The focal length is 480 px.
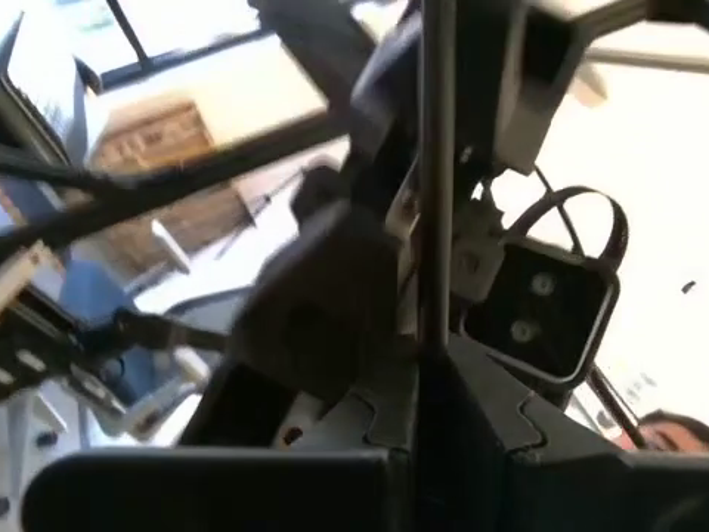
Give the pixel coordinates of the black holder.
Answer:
(435,178)

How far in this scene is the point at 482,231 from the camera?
16.7 cm

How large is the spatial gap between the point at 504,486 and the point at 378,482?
3.1cm

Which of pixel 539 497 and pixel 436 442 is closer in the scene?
pixel 539 497

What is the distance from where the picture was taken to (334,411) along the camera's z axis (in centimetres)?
6.9

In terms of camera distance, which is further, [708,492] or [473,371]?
[473,371]

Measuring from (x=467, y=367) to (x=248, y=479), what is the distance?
0.06 meters

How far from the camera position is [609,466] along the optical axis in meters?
0.04

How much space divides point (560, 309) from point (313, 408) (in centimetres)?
10.1

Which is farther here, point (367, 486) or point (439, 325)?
point (439, 325)

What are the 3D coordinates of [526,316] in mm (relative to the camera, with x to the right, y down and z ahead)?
(67, 20, 182)

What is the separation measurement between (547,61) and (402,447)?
175mm

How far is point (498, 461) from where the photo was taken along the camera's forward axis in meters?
0.06

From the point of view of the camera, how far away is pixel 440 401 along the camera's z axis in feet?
0.29

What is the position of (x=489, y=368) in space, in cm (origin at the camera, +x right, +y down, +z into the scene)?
(2.4, 1.8, 8.4)

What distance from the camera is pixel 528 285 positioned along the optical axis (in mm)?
183

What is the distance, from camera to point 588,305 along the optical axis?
0.589 feet

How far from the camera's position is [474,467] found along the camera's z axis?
70 millimetres
